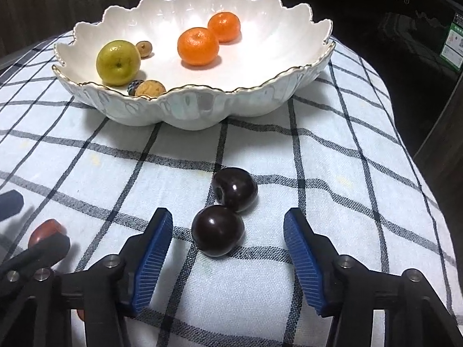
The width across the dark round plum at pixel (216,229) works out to 2.6 cm.
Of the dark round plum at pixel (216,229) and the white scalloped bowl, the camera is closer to the dark round plum.
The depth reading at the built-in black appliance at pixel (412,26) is 31.1 cm.
